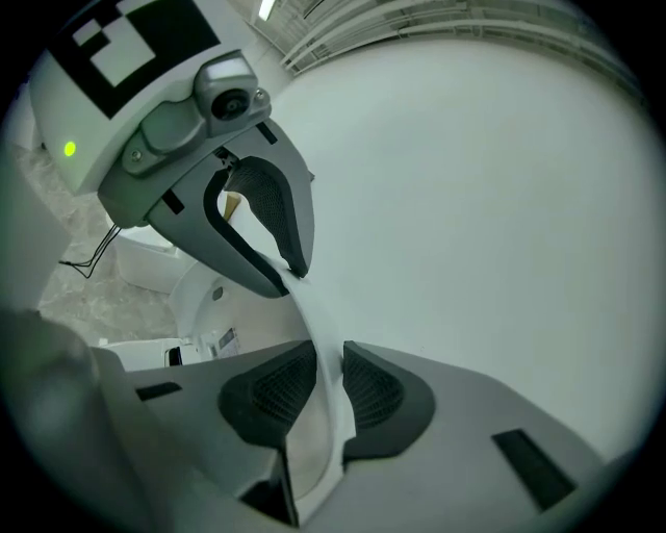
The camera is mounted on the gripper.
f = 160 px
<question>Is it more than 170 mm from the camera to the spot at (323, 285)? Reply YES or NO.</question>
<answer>YES</answer>
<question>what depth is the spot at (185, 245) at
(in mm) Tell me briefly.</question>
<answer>Approximately 67 mm.</answer>
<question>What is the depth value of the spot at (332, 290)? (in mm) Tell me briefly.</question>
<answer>Estimated at 354 mm.</answer>
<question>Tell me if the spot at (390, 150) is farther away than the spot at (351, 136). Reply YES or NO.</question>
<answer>NO</answer>
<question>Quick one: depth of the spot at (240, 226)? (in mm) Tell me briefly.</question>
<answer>798 mm, roughly.</answer>
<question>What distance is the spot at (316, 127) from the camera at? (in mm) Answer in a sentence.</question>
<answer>I'd estimate 641 mm.</answer>
